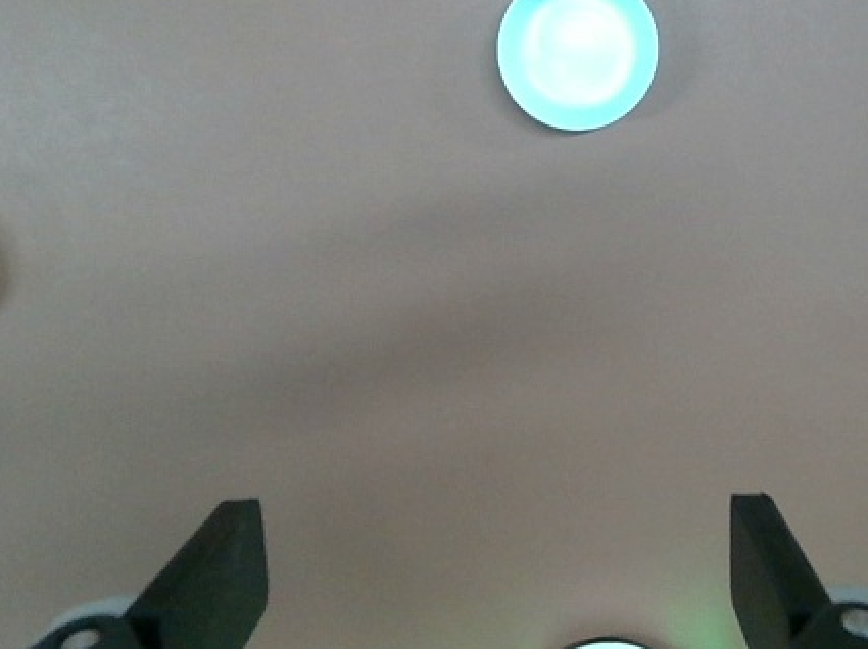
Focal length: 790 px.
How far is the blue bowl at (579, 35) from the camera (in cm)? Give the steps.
Physical size ~ 12.0 cm
Edge pixels: (499, 48), (656, 48)
Apparent size = 656 - 499 = 157 px
Depth = focal length * physical size / apparent size = 790 * 12.0 / 157 = 60.4 cm
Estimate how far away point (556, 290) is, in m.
0.671
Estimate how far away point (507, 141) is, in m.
0.646
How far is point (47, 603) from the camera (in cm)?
76.0
